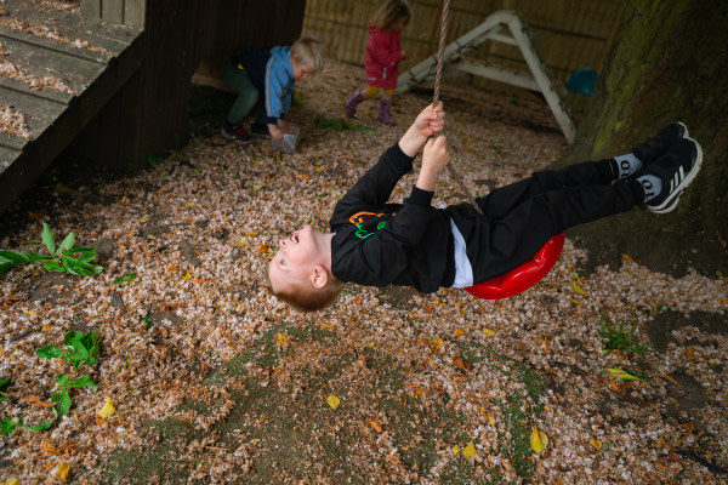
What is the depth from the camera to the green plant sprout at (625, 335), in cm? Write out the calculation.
Opposite edges: (602, 347), (645, 347)
Physical size parallel to the image plane ≈ 25.7 cm
Size in the image = 645 - 602 = 43 px
Focal length ≈ 510 px
Distance = focal length * physical size / size in the image = 510 * 25.7 / 43 = 304.8 cm
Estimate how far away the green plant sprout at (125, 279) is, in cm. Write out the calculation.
Opposite edges: (113, 283), (136, 274)
Physical size parallel to the image plane ≈ 14.7 cm
Size in the image = sqrt((136 - 113)^2 + (283 - 274)^2) = 25 px
Distance = focal length * physical size / size in the image = 510 * 14.7 / 25 = 299.9 cm
